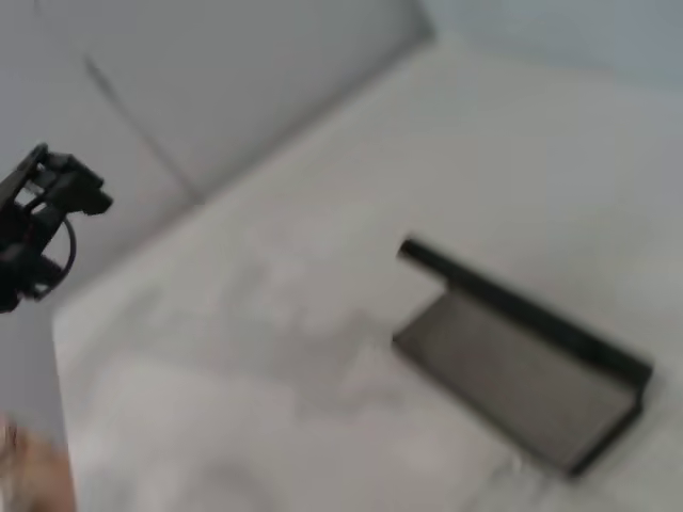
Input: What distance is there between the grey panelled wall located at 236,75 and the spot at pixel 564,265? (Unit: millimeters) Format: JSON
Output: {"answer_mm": 434}
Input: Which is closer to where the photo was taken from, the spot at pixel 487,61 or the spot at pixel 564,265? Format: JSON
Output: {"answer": "spot at pixel 564,265"}
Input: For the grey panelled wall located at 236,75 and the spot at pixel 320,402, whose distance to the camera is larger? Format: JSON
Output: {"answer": "grey panelled wall located at 236,75"}
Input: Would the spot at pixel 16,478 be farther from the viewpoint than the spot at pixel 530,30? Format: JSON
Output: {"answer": true}
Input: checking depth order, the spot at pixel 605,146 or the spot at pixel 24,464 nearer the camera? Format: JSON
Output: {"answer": "spot at pixel 605,146"}
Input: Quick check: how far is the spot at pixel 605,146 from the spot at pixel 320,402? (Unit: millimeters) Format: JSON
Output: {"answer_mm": 299}
